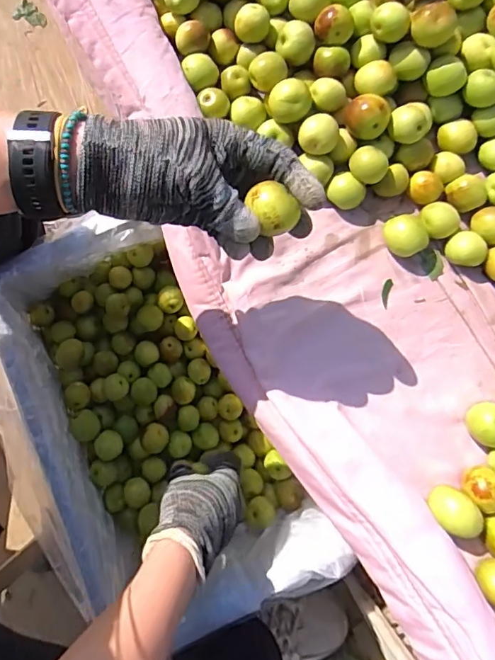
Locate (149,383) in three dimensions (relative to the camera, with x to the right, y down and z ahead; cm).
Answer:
(-12.6, 6.1, 63.5)

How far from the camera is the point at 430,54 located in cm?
40.9

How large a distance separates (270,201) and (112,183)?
9.4 centimetres

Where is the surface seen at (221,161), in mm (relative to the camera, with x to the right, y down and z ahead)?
(-16, -102, 281)

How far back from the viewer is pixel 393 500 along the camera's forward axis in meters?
0.419

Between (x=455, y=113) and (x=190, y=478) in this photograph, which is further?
(x=190, y=478)

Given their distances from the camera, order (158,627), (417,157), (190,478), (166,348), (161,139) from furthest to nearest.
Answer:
(166,348), (190,478), (417,157), (158,627), (161,139)

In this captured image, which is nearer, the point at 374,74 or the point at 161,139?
the point at 161,139

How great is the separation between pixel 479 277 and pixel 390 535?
221 mm

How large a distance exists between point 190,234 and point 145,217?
0.428 feet

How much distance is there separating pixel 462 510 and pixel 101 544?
1.165 ft

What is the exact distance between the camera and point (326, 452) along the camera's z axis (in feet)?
1.383

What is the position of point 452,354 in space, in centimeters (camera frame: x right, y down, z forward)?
(17.1, 1.4, 45.8)

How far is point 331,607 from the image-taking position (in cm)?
75.2

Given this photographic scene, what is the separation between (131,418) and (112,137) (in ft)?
1.503

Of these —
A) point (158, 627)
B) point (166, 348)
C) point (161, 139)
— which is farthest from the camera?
point (166, 348)

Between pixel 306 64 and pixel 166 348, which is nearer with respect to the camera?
pixel 306 64

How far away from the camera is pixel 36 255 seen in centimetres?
52.6

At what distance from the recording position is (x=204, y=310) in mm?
440

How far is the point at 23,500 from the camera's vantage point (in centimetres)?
68.2

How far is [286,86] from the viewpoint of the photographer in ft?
1.287

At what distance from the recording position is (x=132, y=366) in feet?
2.098

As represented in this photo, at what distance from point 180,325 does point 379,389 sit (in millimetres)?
283
